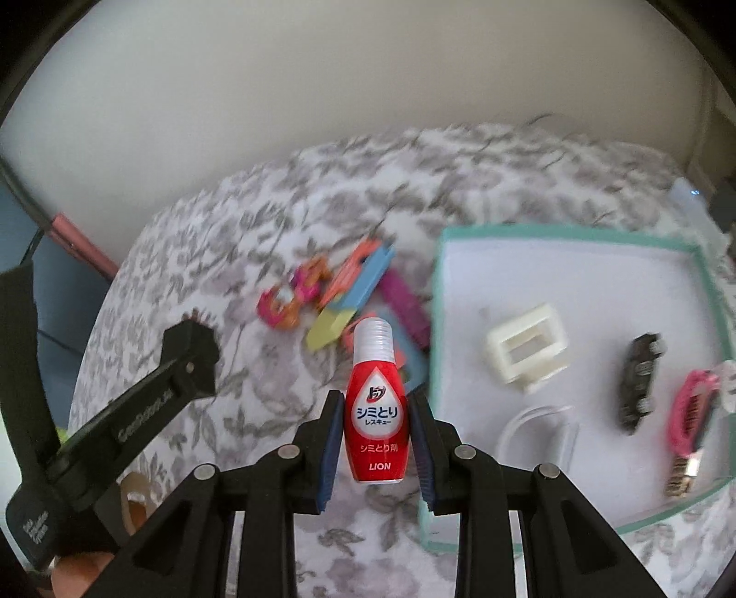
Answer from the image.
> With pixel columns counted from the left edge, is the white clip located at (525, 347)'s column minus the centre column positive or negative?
Positive.
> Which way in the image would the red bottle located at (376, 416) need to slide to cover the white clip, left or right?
Right.
